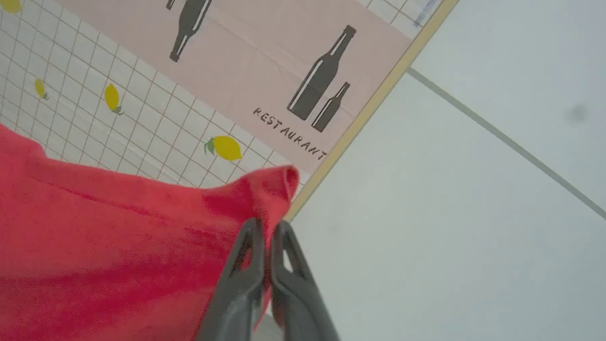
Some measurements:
how far away is the surface at (101, 11) from the camera in this shot -> 64.7 centimetres
how far away is the surface at (561, 280) from the camera in this shot -> 90.7 centimetres
how far away is the surface at (526, 120) from the camera in this shot -> 81.2 centimetres
how far away is the surface at (127, 2) from the camera in this shot -> 63.8 centimetres
